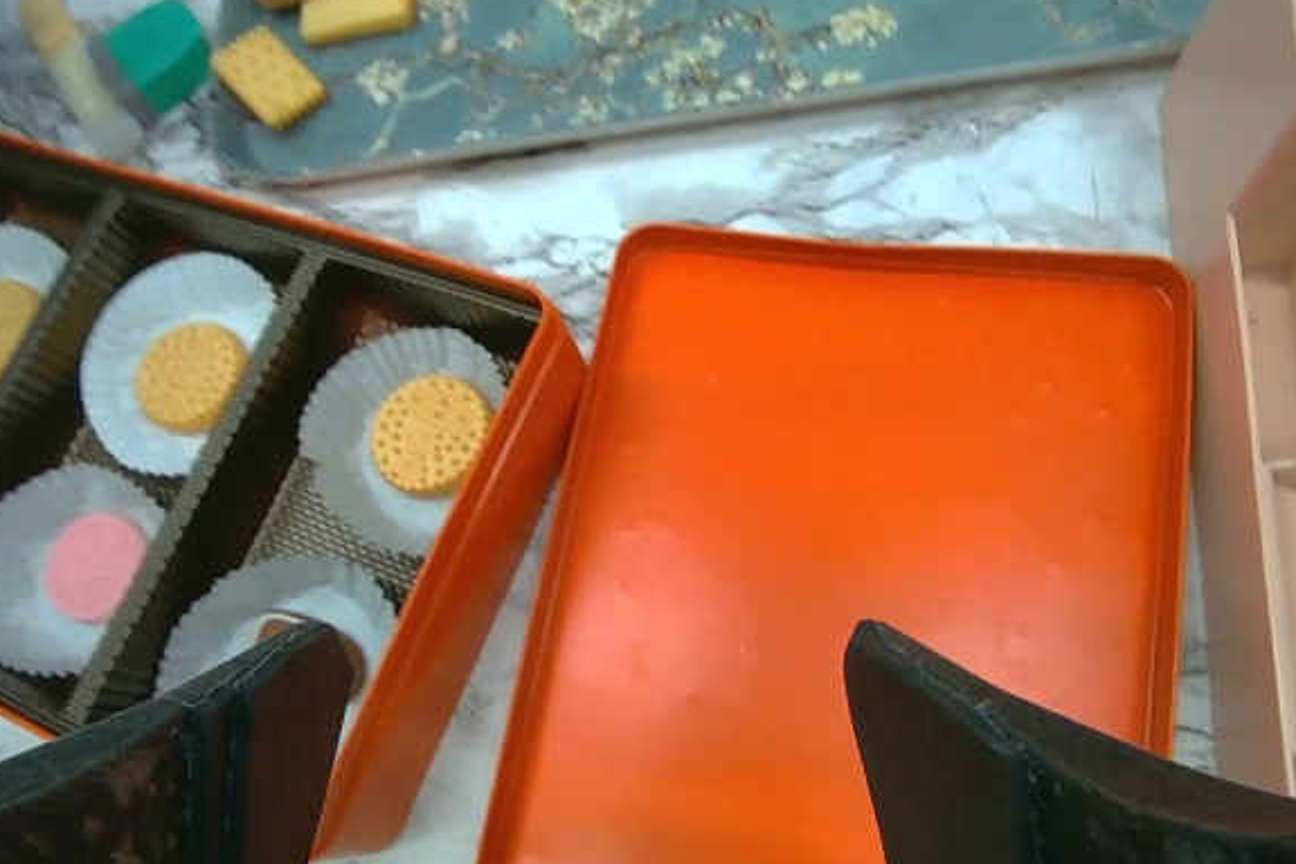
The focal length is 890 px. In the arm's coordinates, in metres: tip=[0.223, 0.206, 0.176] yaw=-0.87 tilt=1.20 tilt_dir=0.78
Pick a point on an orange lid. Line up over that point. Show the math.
Orange lid: at (932, 442)
Where the gripper would land: (710, 737)
Offset right in the image ≈ 0.083 m
Offset up in the image ≈ 0.099 m
Image right, in the arm's axes = (cos(yaw), sin(yaw)) = (cos(-0.87), sin(-0.87)) = (0.645, -0.764)
Image up, in the arm's axes = (-sin(yaw), cos(yaw)) = (0.764, 0.645)
Move = offset right * image right + offset up * image up = 0.083 * (0.645, -0.764) + 0.099 * (0.764, 0.645) = (0.129, 0.000) m
New position = tip + move = (0.223, 0.206) + (0.129, 0.000) = (0.352, 0.206) m
Length of the move = sqrt(0.129^2 + 0.000^2) = 0.129 m
Already lined up (within 0.02 m)? 0.129 >= 0.02, so no
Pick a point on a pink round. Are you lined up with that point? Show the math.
Pink round: at (97, 554)
Where the gripper would land: (710, 737)
Offset right in the image ≈ -0.241 m
Offset up in the image ≈ 0.076 m
Image right, in the arm's axes = (cos(yaw), sin(yaw)) = (cos(-0.87), sin(-0.87)) = (0.645, -0.764)
Image up, in the arm's axes = (-sin(yaw), cos(yaw)) = (0.764, 0.645)
Move = offset right * image right + offset up * image up = -0.241 * (0.645, -0.764) + 0.076 * (0.764, 0.645) = (-0.097, 0.233) m
New position = tip + move = (0.223, 0.206) + (-0.097, 0.233) = (0.126, 0.439) m
Length of the move = sqrt((-0.097)^2 + 0.233^2) = 0.252 m
Lined up (within 0.02 m)? 0.252 >= 0.02, so no
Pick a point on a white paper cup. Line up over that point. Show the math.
White paper cup: at (196, 289)
Where the gripper would land: (710, 737)
Offset right in the image ≈ -0.207 m
Offset up in the image ≈ 0.190 m
Image right, in the arm's axes = (cos(yaw), sin(yaw)) = (cos(-0.87), sin(-0.87)) = (0.645, -0.764)
Image up, in the arm's axes = (-sin(yaw), cos(yaw)) = (0.764, 0.645)
Move = offset right * image right + offset up * image up = -0.207 * (0.645, -0.764) + 0.190 * (0.764, 0.645) = (0.012, 0.281) m
New position = tip + move = (0.223, 0.206) + (0.012, 0.281) = (0.235, 0.487) m
Length of the move = sqrt(0.012^2 + 0.281^2) = 0.281 m
Already lined up (within 0.02 m)? 0.281 >= 0.02, so no
